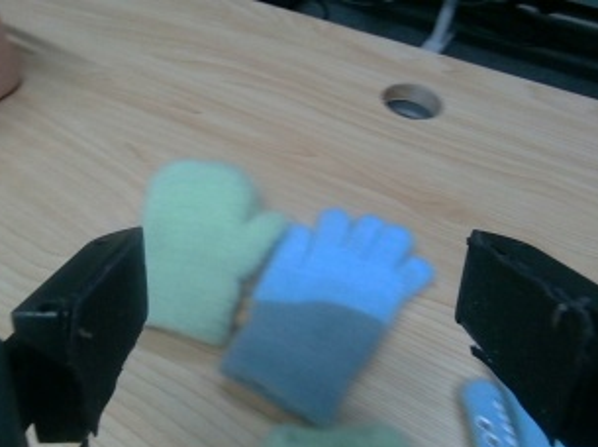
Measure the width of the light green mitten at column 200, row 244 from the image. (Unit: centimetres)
7.1
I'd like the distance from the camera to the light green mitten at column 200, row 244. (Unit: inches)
9.2
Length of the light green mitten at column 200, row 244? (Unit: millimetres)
102
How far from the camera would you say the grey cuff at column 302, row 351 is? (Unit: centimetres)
20.0
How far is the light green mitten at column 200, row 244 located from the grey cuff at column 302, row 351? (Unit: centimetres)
8.0
